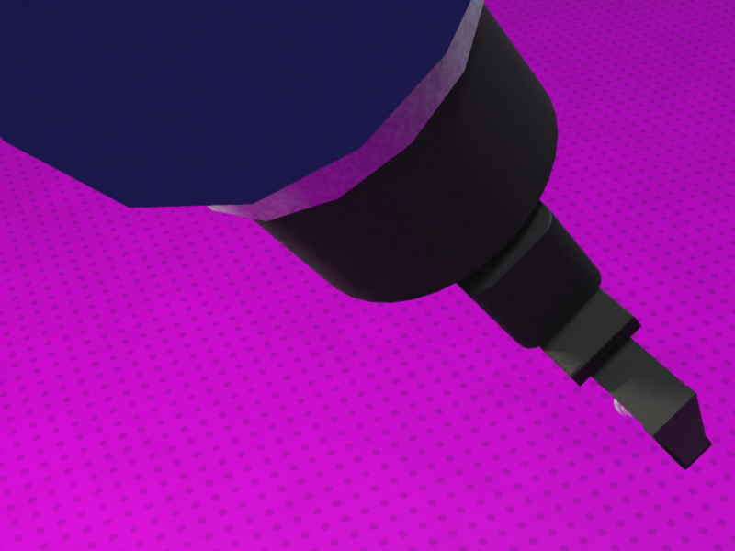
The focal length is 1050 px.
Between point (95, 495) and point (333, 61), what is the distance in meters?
0.67

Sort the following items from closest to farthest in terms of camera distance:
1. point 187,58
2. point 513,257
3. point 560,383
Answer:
point 187,58
point 513,257
point 560,383

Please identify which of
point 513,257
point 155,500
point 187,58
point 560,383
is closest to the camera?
point 187,58

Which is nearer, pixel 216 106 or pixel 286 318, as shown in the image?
pixel 216 106

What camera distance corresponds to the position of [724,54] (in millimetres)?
1229

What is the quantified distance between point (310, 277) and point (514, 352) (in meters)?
0.20

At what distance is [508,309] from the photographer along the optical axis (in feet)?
0.76

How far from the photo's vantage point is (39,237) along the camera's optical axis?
40.27 inches

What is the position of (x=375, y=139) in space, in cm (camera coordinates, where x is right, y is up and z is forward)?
(0.1, 2.5, 18.9)

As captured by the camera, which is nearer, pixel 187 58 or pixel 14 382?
pixel 187 58

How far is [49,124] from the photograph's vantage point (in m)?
0.13

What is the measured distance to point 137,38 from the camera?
0.14m

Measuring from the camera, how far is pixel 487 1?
137.8 centimetres

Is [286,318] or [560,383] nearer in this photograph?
[560,383]

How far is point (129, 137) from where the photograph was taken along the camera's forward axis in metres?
0.14

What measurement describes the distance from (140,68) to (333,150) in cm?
4.0

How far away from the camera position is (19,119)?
0.13 metres

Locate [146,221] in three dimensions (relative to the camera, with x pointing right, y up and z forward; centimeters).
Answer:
(-21.7, 5.3, 103.3)

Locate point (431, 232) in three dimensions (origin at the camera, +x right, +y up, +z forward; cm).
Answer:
(1.3, 0.9, 21.4)

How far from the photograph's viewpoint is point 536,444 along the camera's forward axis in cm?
78.1

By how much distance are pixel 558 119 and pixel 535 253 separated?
37.05 inches

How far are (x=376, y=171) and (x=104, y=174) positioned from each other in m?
0.07

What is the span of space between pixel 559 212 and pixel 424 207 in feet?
2.68
